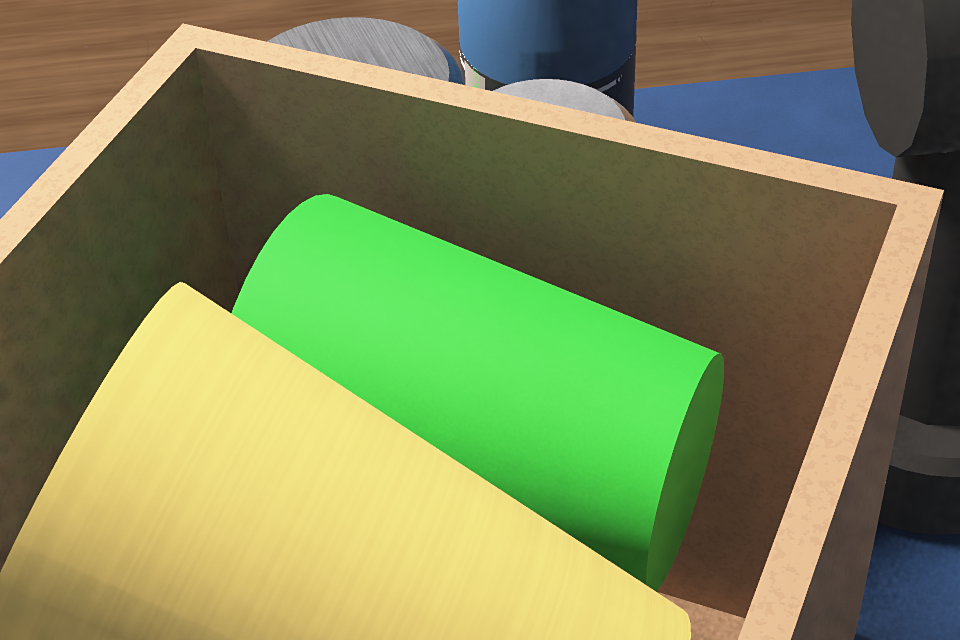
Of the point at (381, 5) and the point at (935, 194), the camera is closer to the point at (935, 194).
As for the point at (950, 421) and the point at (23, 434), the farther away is the point at (950, 421).
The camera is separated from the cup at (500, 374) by 37.3 cm.
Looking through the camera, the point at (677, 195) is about 41.5 cm away.
